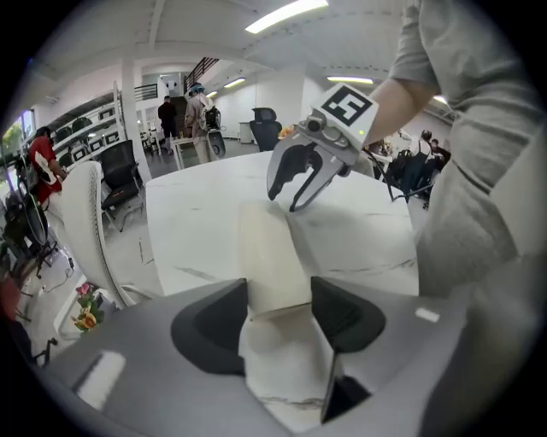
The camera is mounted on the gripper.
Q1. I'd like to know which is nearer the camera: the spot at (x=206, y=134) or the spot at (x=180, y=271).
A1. spot at (x=180, y=271)

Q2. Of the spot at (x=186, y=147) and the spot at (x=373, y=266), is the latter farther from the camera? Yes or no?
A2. no

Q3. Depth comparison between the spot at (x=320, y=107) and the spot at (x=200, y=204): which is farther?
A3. spot at (x=200, y=204)

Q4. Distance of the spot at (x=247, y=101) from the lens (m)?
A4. 3.717

